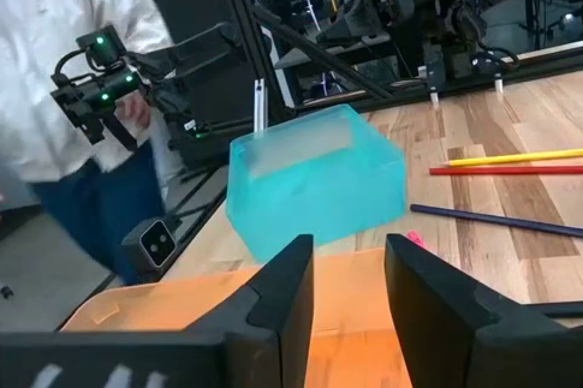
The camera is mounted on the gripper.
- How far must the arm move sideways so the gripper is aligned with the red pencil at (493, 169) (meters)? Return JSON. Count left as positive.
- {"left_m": -0.185}
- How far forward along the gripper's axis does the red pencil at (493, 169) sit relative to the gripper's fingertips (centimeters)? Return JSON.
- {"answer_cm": 31.6}
